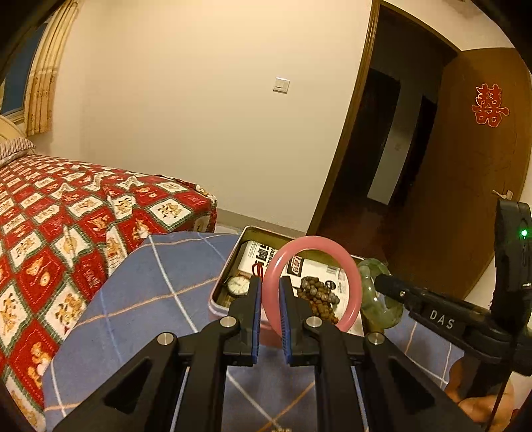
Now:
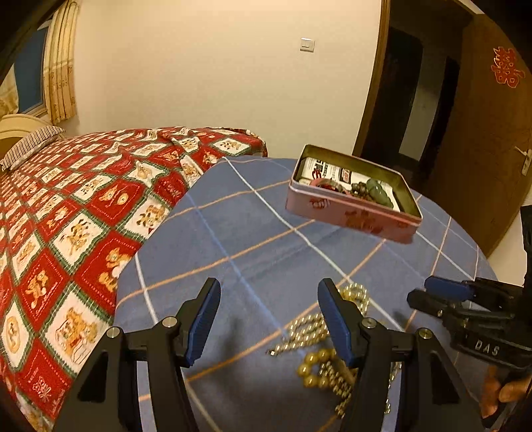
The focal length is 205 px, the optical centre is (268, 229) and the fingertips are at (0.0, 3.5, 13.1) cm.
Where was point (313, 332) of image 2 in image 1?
out of view
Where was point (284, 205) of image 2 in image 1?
[208, 317]
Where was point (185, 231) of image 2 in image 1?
[96, 343]
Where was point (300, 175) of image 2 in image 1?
[235, 270]
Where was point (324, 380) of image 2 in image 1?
out of view
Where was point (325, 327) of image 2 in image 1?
out of view
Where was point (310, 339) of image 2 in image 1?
out of view
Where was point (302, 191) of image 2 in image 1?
[221, 314]
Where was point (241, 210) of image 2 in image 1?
[156, 322]
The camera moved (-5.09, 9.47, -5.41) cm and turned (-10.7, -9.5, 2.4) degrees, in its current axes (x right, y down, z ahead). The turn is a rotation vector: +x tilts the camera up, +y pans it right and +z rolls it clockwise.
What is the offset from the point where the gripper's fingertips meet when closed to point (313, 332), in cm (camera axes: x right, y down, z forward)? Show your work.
Same point in image 1: out of view, so can't triangulate
Depth ~ 15.2 cm
Right of the camera ~ 3.8 cm
Down from the camera ~ 8.6 cm
Offset = (right, down, depth) - fingertips = (3.8, 8.6, 15.2) - (0.0, 3.5, 13.1) = (3.8, 5.1, 2.1) cm
Between the fingers? no
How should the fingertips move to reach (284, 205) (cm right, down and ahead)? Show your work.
Same point in image 1: (208, 317)
Lens distortion: too large to triangulate
Depth ~ 28.7 cm
Right of the camera = (x - centre x) * depth / focal length = (284 - 268) * 28.7 / 205 = 2.2 cm
Down from the camera = (y - centre y) * depth / focal length = (205 - 229) * 28.7 / 205 = -3.4 cm
Offset = (right, down, depth) - fingertips = (2.2, -3.4, 28.7) - (0.0, 3.5, 13.1) = (2.2, -6.9, 15.6) cm
Between the fingers? no
